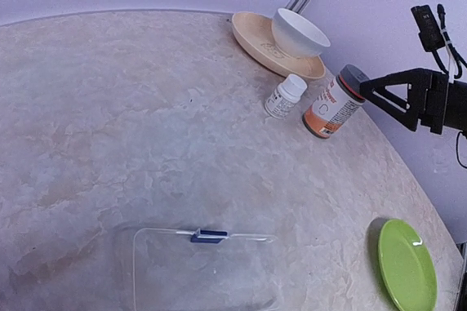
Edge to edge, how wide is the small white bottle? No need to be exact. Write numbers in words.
thirty-three millimetres
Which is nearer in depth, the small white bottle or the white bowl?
the small white bottle
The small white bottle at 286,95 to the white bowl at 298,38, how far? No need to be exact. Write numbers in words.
one hundred seventy-nine millimetres
